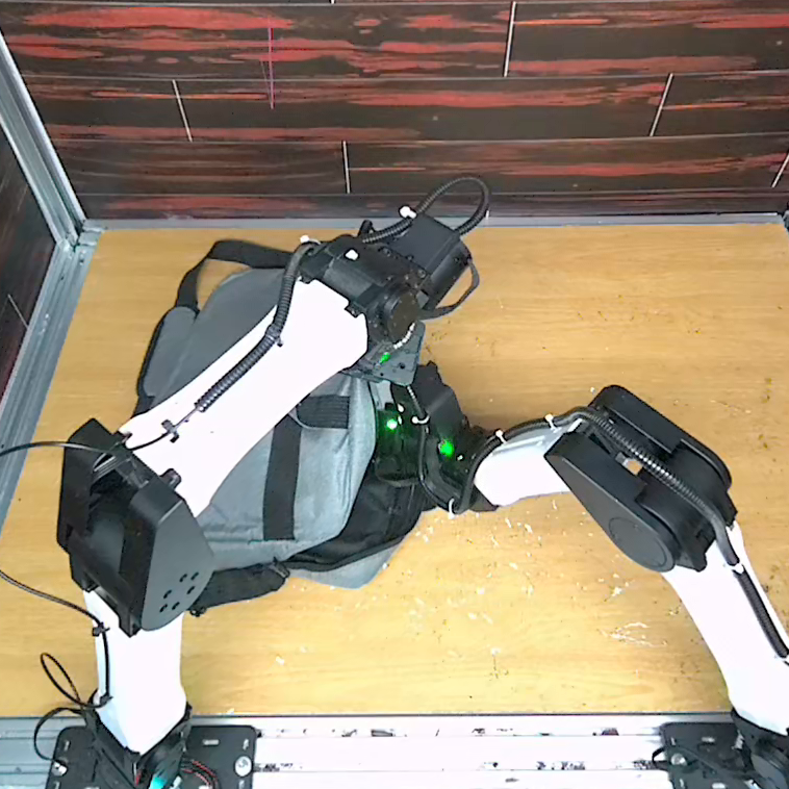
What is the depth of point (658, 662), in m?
0.818
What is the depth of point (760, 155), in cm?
116.4
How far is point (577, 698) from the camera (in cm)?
79.9
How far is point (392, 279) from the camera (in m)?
0.569
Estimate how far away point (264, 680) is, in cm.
81.1
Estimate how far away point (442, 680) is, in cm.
80.9
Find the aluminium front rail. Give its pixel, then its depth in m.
(465, 785), 0.739 m
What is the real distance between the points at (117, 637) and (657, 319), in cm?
83.6
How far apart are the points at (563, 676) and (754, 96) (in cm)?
80.1
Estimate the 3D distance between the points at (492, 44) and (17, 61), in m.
0.640
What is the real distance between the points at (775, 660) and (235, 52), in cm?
89.1
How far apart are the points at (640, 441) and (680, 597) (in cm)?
14.5
